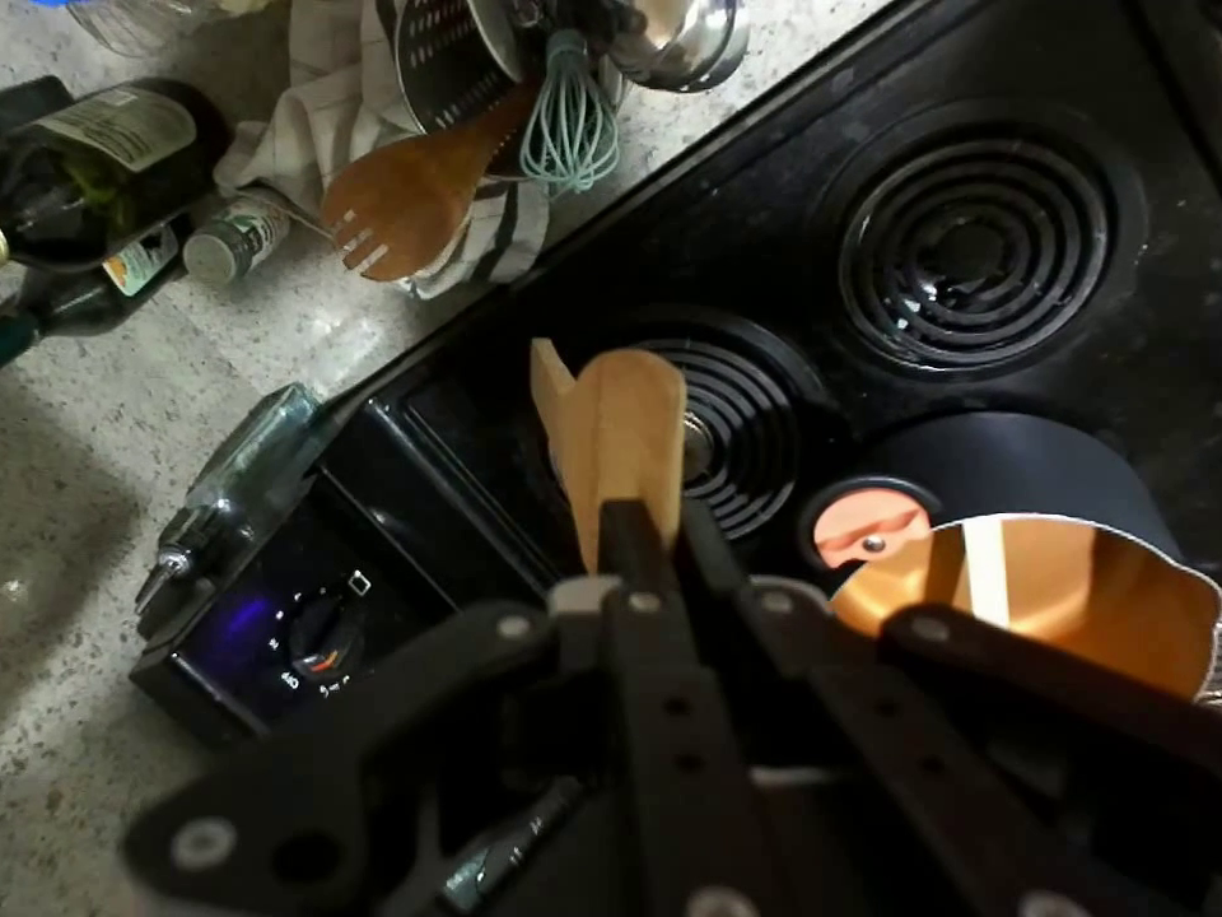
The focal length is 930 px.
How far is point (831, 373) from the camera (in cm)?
64.7
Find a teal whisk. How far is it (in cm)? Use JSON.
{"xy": [569, 142], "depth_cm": 45.0}
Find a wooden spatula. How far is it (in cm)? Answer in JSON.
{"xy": [614, 460], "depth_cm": 16.3}
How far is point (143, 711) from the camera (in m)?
0.619
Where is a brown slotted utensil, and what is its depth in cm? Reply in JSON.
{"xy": [400, 195], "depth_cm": 44.8}
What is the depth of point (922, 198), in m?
0.566
